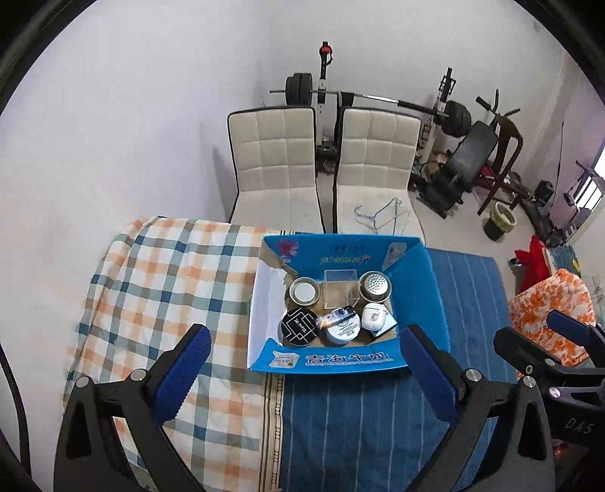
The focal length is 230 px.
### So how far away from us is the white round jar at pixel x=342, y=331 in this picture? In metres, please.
Approximately 0.406 m.

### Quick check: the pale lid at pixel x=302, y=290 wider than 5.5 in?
No.

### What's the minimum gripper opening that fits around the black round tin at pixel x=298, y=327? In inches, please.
Approximately 2.7 in.

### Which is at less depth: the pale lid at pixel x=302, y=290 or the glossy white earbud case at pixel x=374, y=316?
The glossy white earbud case.

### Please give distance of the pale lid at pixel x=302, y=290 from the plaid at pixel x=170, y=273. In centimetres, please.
Approximately 33.4 cm.

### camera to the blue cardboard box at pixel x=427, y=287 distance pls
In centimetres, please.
Approximately 39.4 cm.

